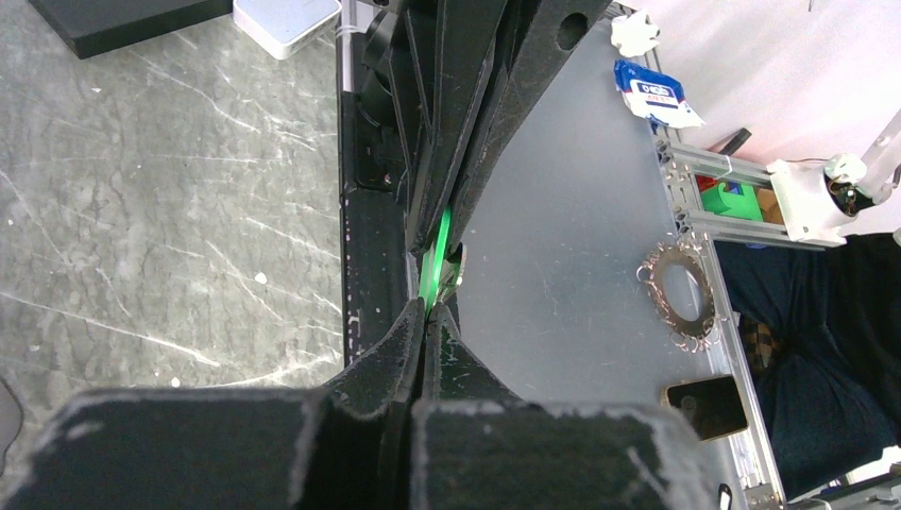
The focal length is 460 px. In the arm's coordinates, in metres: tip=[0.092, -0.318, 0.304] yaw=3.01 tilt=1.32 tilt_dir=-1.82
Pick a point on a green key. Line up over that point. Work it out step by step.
Green key: pixel (436, 261)
Spot straight below the gripper: (302, 398)
Error right in the image ~ -0.003 m
Error up in the image ~ 0.014 m
Image right, in the arm's axes = (cos(yaw), sin(yaw)) = (cos(3.01), sin(3.01)) = (-0.991, 0.131)
Image up, in the arm's axes = (-sin(yaw), cos(yaw)) = (-0.131, -0.991)
Move = error right * image right + error up * image up = -0.003 * (-0.991, 0.131) + 0.014 * (-0.131, -0.991) = (0.001, -0.014) m
Goal = tip + move = (0.092, -0.318) + (0.001, -0.014) = (0.093, -0.332) m
Length of the move = sqrt(0.001**2 + (-0.014)**2) = 0.014 m
Lined up before moving (within 0.02 m)? 0.014 < 0.02, so yes
